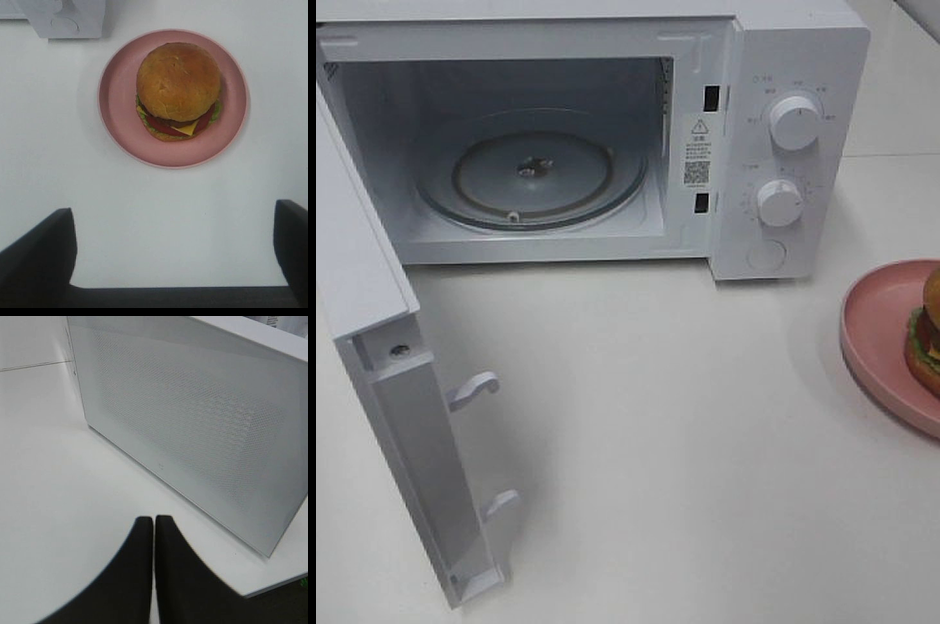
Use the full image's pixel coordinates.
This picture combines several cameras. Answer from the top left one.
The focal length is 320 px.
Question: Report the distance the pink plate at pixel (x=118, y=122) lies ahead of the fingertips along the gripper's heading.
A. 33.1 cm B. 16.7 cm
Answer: A. 33.1 cm

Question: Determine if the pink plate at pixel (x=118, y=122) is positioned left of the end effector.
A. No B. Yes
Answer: B. Yes

